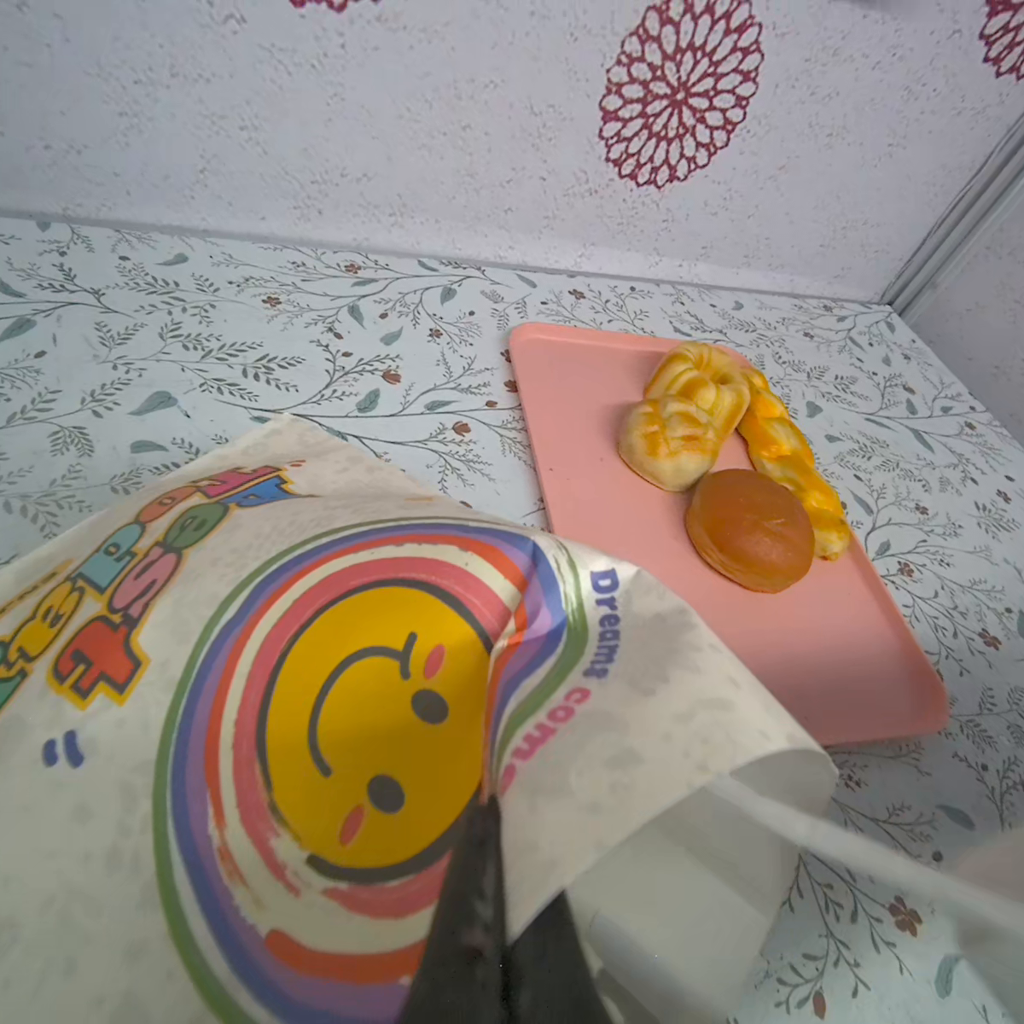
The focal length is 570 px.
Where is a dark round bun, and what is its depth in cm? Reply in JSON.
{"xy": [749, 531], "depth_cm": 41.6}
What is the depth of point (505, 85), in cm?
53.6
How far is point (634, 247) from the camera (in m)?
0.70
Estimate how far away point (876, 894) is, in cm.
32.5
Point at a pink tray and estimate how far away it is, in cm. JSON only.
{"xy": [823, 637], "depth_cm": 42.3}
